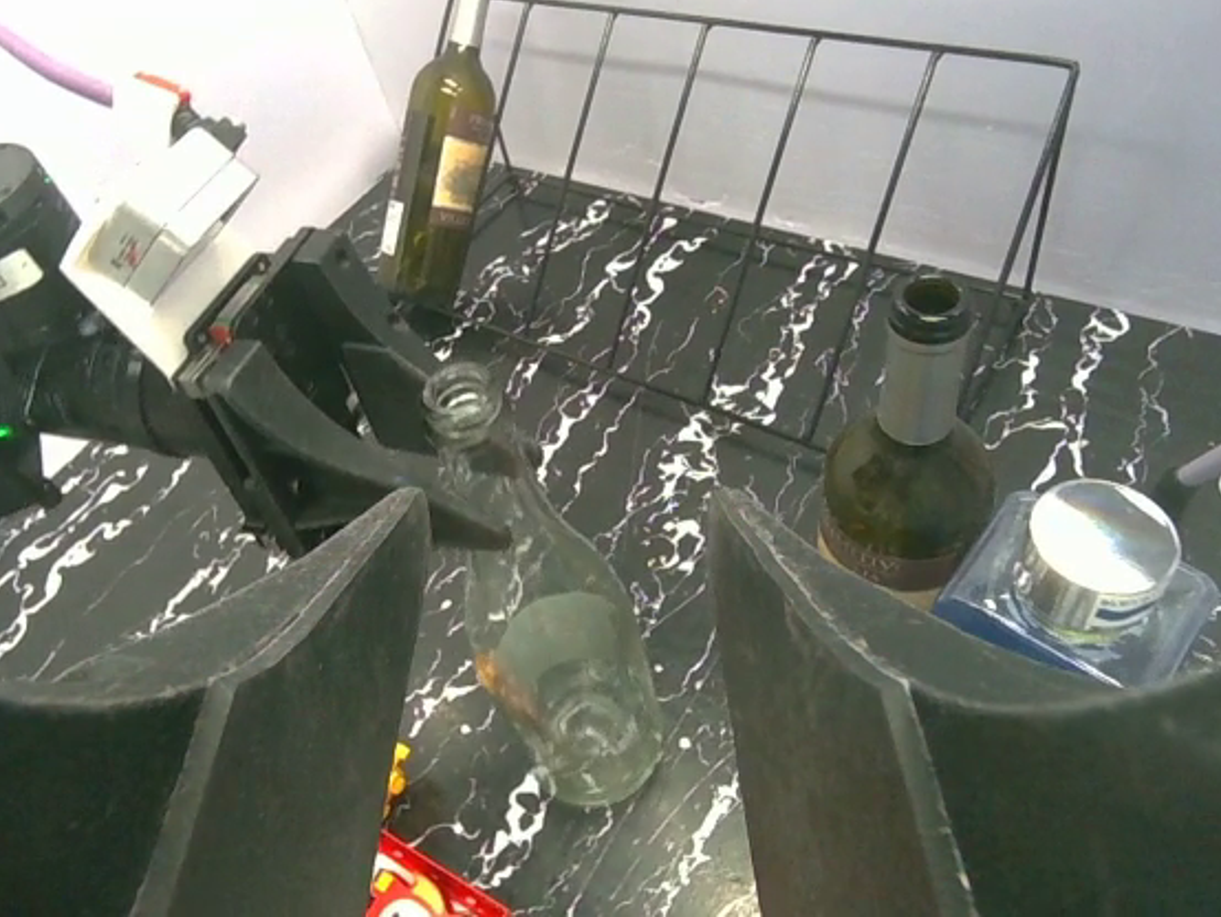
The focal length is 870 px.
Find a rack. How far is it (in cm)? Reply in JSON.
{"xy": [508, 188], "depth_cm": 91.0}
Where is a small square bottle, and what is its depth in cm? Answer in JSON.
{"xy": [1074, 580], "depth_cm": 21.0}
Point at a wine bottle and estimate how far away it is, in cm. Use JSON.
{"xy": [909, 481], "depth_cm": 35.5}
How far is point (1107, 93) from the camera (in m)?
0.56
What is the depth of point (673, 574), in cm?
57.9
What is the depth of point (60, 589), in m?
0.67
